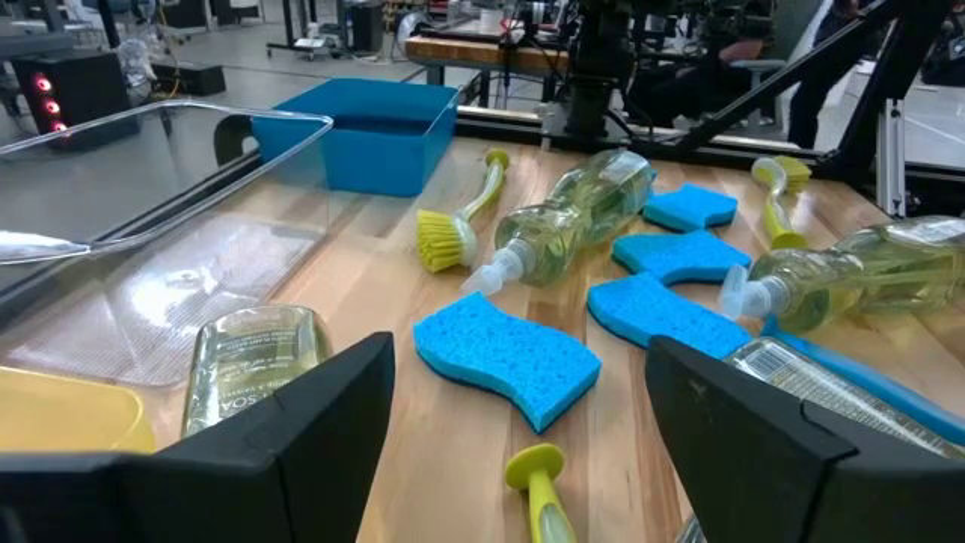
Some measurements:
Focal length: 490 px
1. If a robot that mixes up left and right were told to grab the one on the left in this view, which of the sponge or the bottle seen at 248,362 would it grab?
the sponge
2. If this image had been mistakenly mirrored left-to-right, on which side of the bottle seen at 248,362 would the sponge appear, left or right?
left
